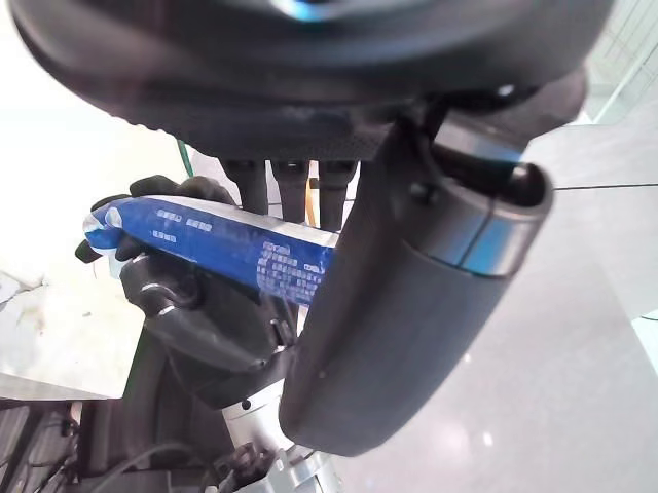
**Question:** Could you check which is nearer to the camera, the point at 48,210 or the point at 200,78?
**Answer:** the point at 200,78

**Question:** Could you check which is nearer to the camera, the point at 374,149 or the point at 79,347?
**Answer:** the point at 374,149

**Question:** Could you check which is nearer to the camera, the point at 525,119 or the point at 47,158?
**Answer:** the point at 525,119

